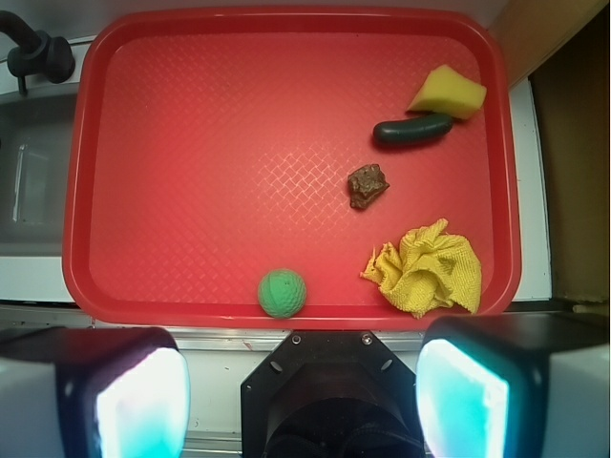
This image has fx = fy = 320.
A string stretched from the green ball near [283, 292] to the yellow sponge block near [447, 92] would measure 0.223 m.
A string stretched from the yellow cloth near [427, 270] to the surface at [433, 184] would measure 0.089 m.
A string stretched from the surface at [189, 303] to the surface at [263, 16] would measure 0.287 m.
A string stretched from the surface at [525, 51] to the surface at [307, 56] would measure 0.198 m.
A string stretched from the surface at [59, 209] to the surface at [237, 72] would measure 0.226 m.
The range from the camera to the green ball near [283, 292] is 0.253 m.
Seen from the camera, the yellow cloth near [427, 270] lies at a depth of 0.254 m.
